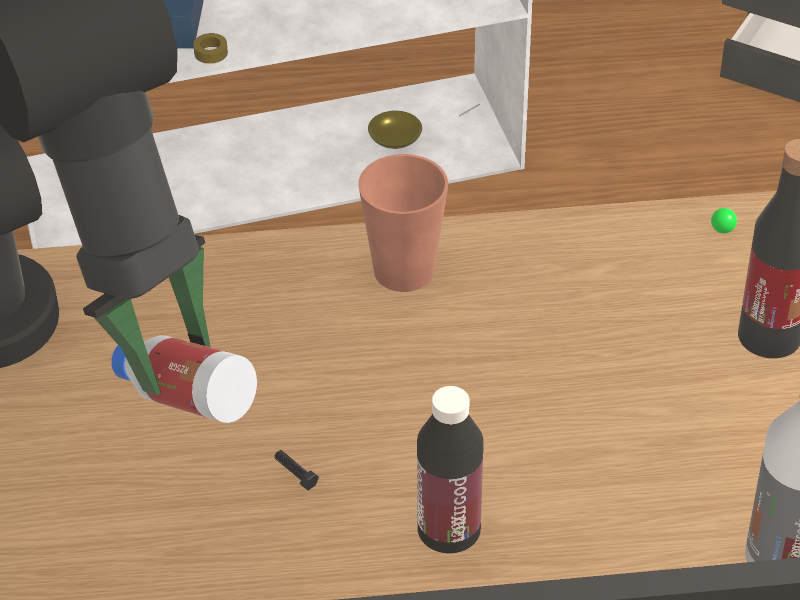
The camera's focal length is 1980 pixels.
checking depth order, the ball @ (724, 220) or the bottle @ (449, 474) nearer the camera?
the bottle
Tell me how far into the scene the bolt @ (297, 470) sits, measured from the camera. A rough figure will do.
175 centimeters
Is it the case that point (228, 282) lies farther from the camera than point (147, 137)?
yes
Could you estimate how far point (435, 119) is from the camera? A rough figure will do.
342 centimeters
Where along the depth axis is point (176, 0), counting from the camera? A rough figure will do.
304 centimeters
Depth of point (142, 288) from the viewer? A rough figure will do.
137 centimeters
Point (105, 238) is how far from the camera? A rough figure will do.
135 centimeters
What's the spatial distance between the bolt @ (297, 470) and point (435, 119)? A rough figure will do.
174 centimeters
